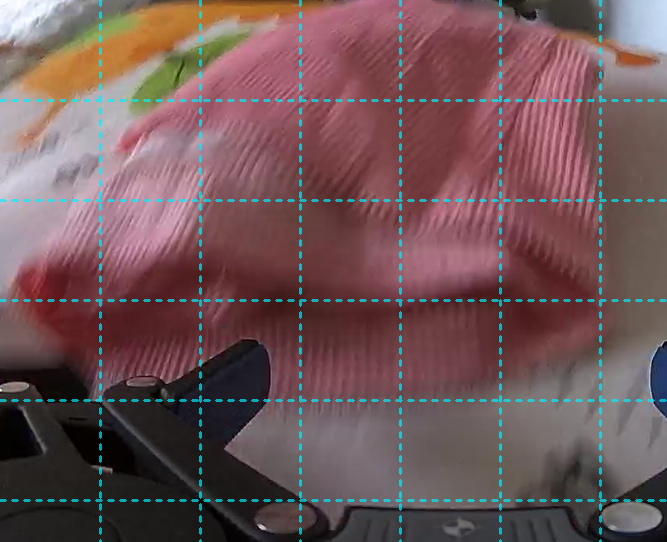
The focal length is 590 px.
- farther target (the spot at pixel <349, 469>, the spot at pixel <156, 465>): spot at pixel <349, 469>
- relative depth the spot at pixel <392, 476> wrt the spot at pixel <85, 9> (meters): -0.63
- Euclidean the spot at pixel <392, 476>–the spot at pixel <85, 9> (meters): 0.86
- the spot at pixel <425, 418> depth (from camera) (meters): 0.16
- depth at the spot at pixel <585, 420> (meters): 0.14
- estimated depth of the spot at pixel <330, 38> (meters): 0.22
